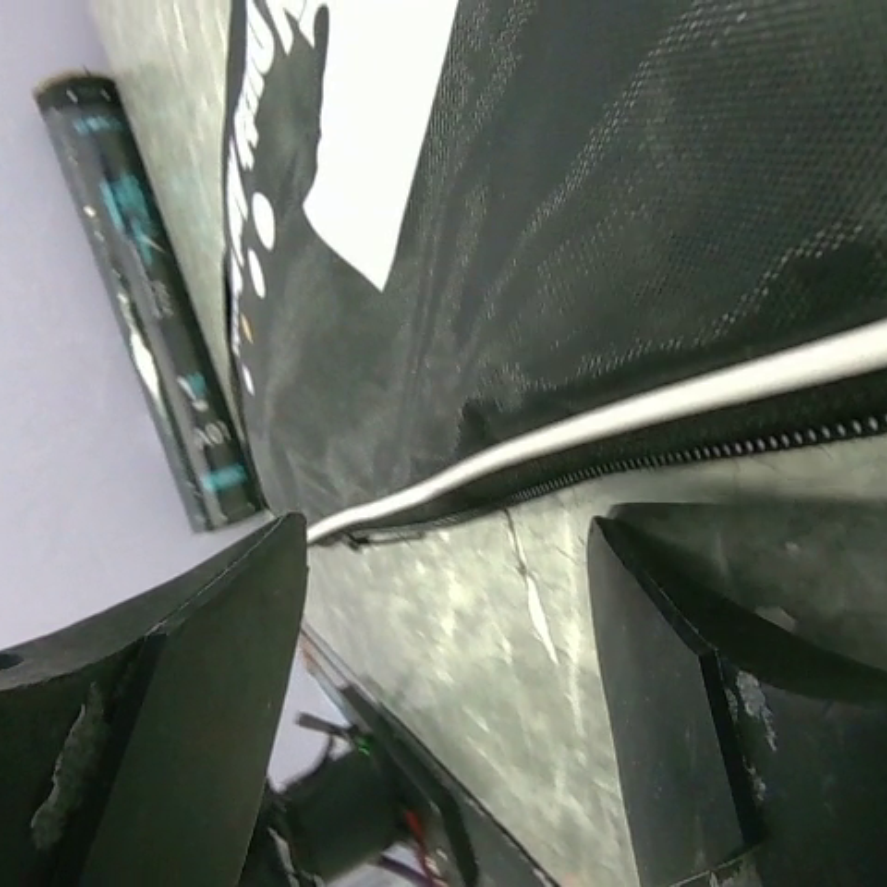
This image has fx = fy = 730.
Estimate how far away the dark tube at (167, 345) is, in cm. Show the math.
Real size: about 38.8 cm
Edges: (68, 74), (232, 522)
Apparent size = sqrt((232 - 68)^2 + (522 - 74)^2) = 477 px
Depth = focal length * real size / apparent size = 730 * 38.8 / 477 = 59.4 cm
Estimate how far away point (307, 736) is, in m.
0.714
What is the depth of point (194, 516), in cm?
63.1
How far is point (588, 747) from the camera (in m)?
0.193
